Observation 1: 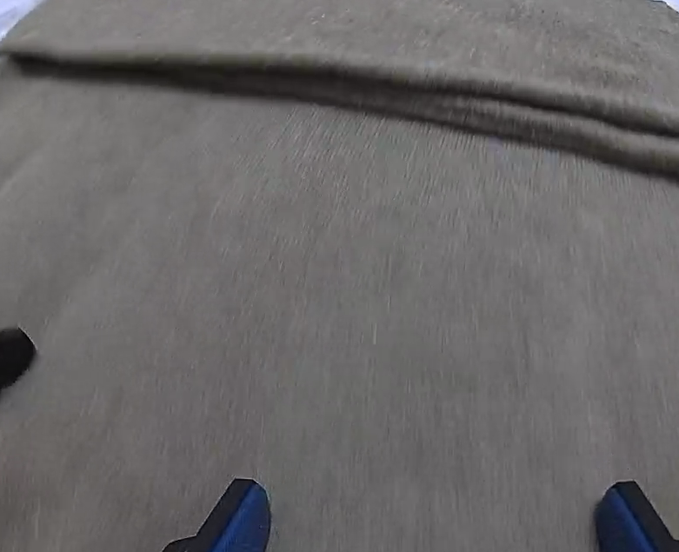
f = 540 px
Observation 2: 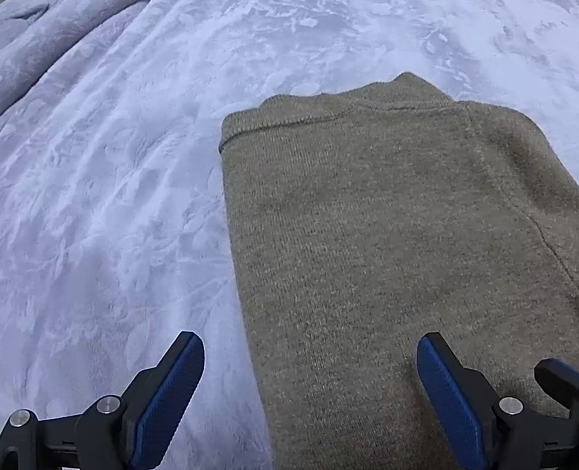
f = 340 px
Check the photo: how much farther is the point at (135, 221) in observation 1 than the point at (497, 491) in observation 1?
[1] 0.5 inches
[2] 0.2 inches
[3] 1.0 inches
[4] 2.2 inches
[4] 2.2 inches
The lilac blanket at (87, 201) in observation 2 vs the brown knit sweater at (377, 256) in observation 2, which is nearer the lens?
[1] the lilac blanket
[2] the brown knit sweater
[2] the brown knit sweater
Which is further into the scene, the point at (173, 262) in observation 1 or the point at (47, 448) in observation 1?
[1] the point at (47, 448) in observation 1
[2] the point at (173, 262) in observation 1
[2] the point at (173, 262) in observation 1
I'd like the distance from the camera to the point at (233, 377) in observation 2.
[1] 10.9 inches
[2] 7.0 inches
[2] 7.0 inches
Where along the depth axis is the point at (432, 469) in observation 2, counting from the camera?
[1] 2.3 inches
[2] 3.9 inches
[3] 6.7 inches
[2] 3.9 inches
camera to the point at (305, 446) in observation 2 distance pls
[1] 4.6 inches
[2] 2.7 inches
[1] 4.6 inches
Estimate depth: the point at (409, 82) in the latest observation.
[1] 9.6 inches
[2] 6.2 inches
[1] 9.6 inches
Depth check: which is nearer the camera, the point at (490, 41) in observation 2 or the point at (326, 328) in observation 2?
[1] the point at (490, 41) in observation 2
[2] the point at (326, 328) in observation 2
[2] the point at (326, 328) in observation 2
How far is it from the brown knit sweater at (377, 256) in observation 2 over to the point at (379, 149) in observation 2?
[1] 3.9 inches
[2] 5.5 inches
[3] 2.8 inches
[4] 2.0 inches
[3] 2.8 inches
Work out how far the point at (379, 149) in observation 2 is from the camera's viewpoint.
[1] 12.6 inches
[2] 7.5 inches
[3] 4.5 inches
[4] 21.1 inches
[2] 7.5 inches
